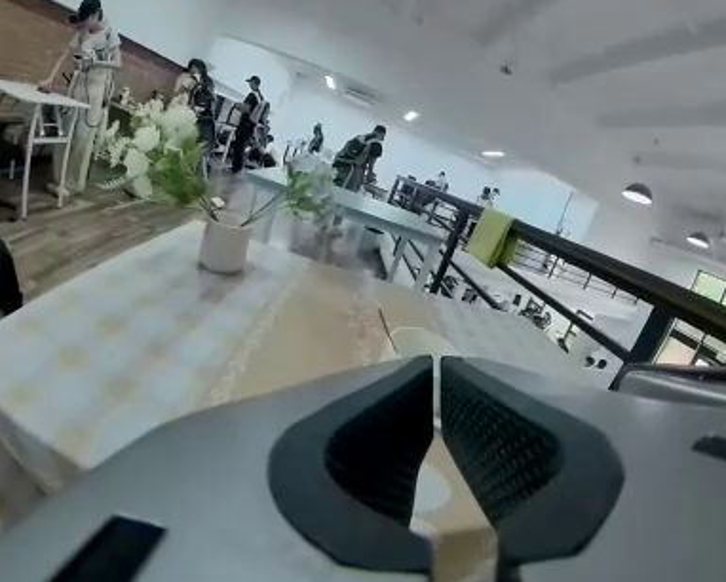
Which sits closer to the camera, the spot at 422,145 or the spot at 654,396, in this frame?
the spot at 654,396
Which sits closer to the camera, the spot at 652,147 or the spot at 173,126, in this frame?
the spot at 173,126
Which sits closer to the camera, the spot at 677,73 or the spot at 213,12, in this frame?
the spot at 677,73
How far off is the spot at 422,145 from the spot at 173,126?
5.40 m
Work out how far the spot at 677,75 is from the camera's viewpoint.
1.44 m
How distant is the spot at 677,75 from the spot at 213,12?
6.34 m
Distance from the spot at 652,147 to the spot at 654,396?
6.11 m
